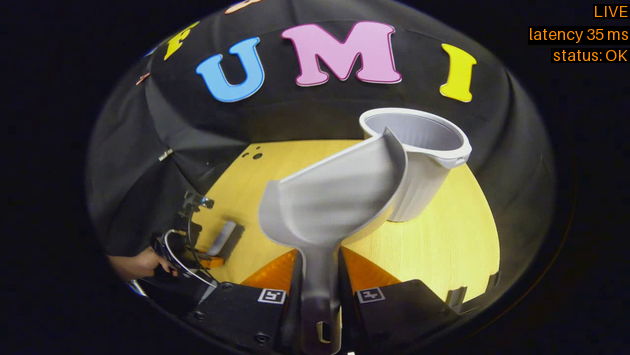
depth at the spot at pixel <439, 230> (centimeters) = 34.3
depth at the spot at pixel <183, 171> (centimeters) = 72.5
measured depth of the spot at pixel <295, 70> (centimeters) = 37.6
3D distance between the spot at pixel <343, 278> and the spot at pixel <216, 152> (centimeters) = 88.4
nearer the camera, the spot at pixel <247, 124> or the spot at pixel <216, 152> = spot at pixel <247, 124>
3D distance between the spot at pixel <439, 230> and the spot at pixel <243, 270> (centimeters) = 61.2
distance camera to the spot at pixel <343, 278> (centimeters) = 8.5
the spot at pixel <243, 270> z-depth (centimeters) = 37.0
